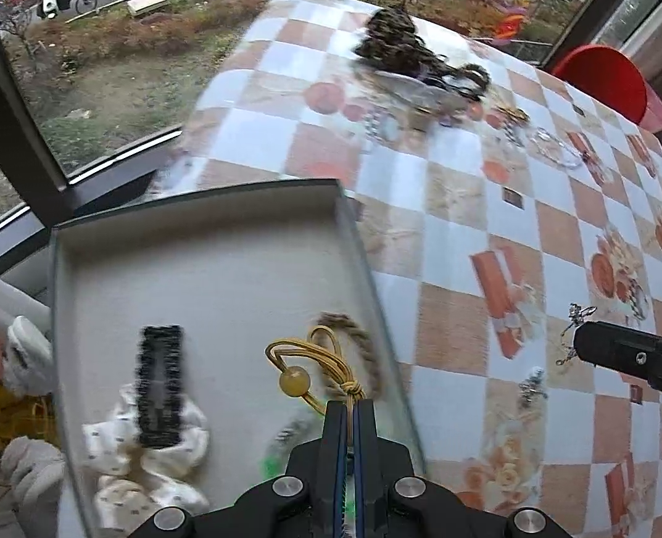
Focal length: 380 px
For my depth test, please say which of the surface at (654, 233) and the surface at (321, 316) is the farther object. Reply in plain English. As for the surface at (654, 233) and the surface at (321, 316), the farther away is the surface at (654, 233).
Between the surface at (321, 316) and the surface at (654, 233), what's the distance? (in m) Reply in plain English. The segment joining the surface at (321, 316) and the surface at (654, 233) has a length of 0.495 meters.
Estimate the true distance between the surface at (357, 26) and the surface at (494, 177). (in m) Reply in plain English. The vector from the surface at (357, 26) to the surface at (494, 177) has a length of 0.277 meters.
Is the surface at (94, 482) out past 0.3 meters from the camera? no
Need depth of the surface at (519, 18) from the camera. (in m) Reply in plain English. By my estimate, the surface at (519, 18) is 0.912 meters from the camera.
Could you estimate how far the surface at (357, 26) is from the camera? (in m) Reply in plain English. The distance from the camera to the surface at (357, 26) comes out to 0.436 meters.
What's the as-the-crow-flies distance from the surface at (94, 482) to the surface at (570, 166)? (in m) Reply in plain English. In the real scene, the surface at (94, 482) and the surface at (570, 166) are separated by 0.563 meters, point to point.
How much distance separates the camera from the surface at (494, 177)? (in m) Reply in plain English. In camera coordinates, the surface at (494, 177) has a depth of 0.359 meters.
